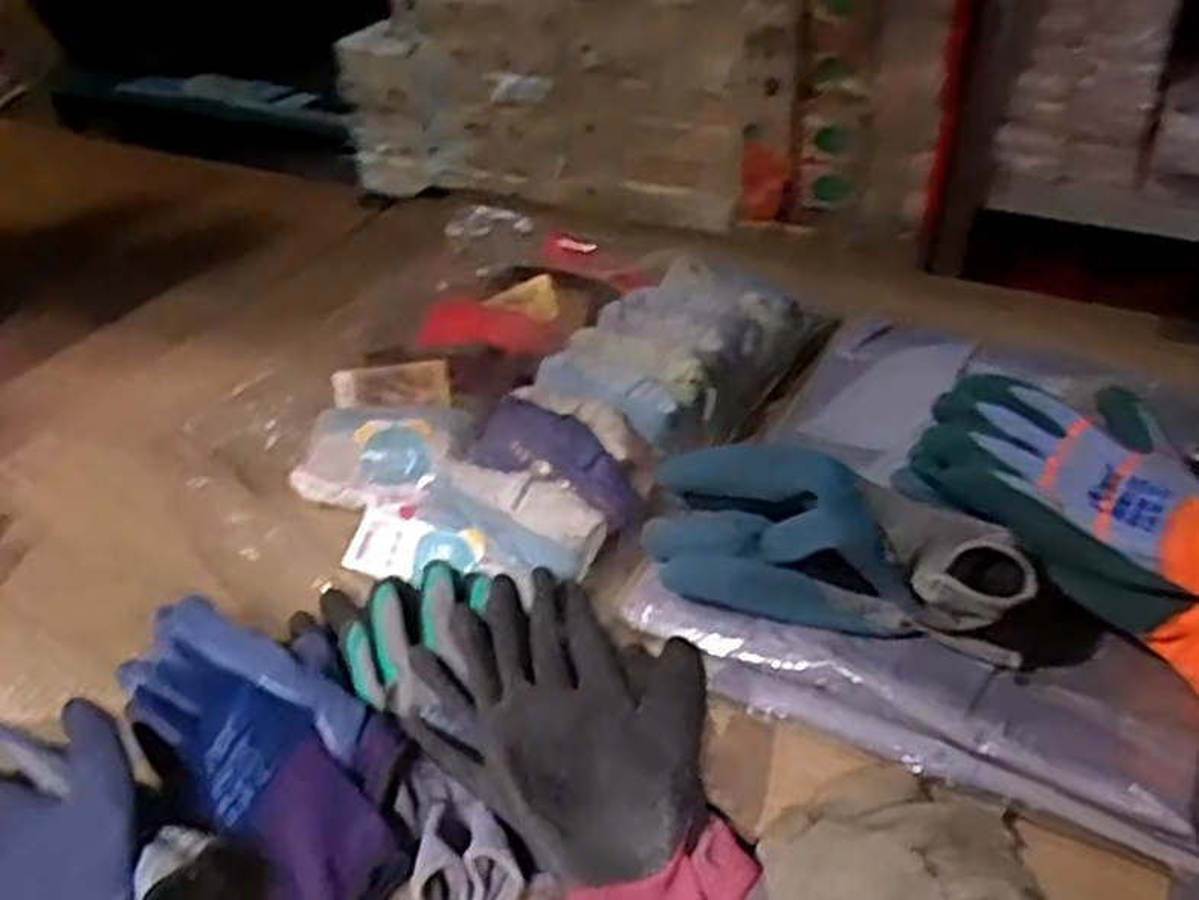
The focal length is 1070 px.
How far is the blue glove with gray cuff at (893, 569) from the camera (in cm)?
58.7
